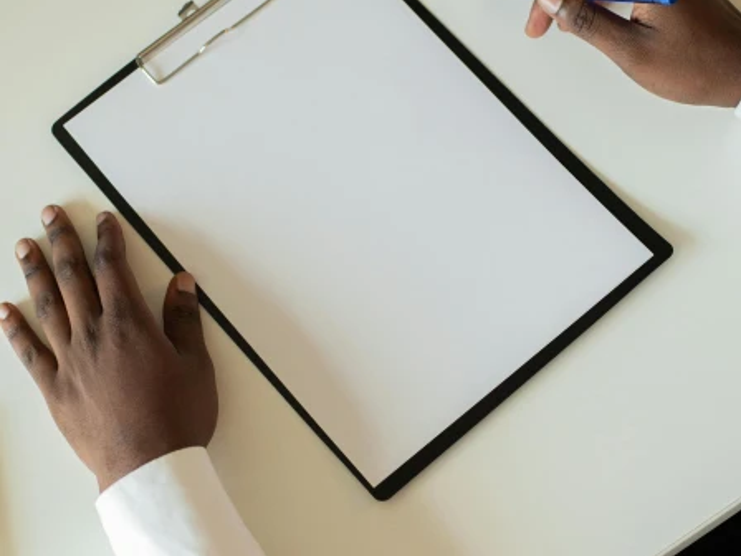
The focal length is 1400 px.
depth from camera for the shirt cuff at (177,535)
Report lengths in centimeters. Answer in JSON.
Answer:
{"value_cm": 81.4}
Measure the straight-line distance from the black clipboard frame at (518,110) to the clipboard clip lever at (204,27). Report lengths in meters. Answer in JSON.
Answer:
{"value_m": 0.218}
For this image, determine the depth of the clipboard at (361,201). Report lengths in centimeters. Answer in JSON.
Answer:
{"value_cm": 88.7}
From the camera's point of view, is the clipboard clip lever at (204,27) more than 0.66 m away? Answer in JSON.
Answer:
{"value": true}
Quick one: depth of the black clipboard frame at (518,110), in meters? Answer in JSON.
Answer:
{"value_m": 0.908}
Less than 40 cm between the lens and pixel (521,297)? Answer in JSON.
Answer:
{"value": false}
